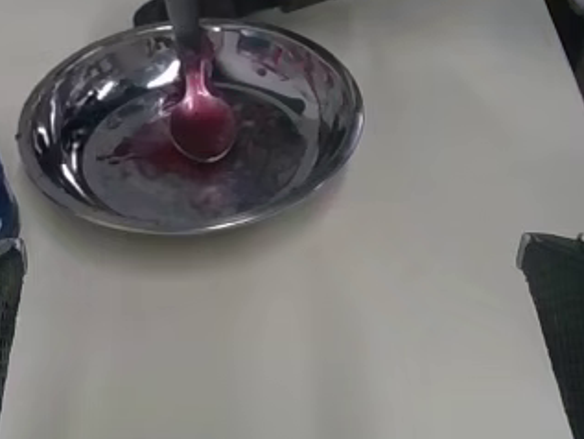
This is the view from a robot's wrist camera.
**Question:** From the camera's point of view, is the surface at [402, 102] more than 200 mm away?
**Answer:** Yes

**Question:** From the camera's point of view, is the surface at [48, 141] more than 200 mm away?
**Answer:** Yes

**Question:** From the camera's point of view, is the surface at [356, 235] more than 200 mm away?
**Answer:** Yes

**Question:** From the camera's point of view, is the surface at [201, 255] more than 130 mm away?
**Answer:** Yes

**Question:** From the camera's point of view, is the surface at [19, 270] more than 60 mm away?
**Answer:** Yes

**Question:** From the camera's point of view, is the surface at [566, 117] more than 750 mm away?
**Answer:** No

